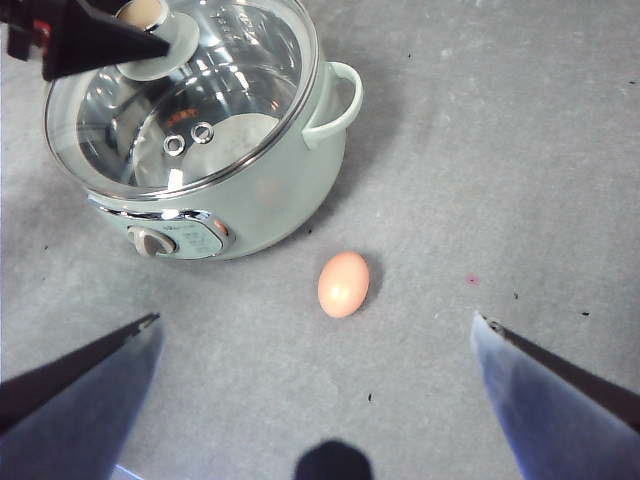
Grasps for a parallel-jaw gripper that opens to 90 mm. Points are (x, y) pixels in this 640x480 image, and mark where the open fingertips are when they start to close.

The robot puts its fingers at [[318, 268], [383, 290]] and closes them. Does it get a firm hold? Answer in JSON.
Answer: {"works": true}

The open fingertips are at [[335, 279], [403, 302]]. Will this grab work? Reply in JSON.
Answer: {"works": false, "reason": "finger_hits_object"}

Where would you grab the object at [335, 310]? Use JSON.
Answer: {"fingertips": [[313, 282], [381, 294]]}

